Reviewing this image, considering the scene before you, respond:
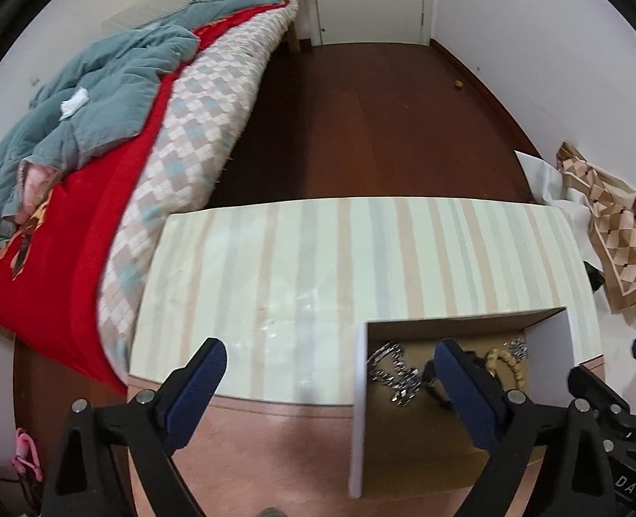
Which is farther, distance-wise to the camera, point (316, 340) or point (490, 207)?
point (490, 207)

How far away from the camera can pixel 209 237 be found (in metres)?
0.299

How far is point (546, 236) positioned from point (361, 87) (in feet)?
4.276

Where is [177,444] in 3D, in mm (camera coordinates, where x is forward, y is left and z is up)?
(61, 45, -58)

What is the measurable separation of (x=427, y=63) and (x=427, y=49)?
350mm

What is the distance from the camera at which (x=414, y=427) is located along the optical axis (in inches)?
7.33

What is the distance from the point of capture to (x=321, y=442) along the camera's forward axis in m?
0.192

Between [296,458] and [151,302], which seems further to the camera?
[151,302]

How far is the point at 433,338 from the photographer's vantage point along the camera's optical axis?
0.691ft

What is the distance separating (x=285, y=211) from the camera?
30.2cm

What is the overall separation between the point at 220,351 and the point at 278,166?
96.0 centimetres

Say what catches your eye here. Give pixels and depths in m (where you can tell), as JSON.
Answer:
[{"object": "chain", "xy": [394, 374]}, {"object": "bed", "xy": [108, 164], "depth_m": 0.337}]

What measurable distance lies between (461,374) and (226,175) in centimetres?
106.9

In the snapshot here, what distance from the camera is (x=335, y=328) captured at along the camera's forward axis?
0.237 m

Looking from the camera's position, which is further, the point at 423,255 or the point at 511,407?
the point at 423,255

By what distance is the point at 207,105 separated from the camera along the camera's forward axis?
0.430 metres

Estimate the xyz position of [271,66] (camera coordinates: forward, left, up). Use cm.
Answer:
(147.8, 33.0, 131.7)

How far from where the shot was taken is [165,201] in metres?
0.323
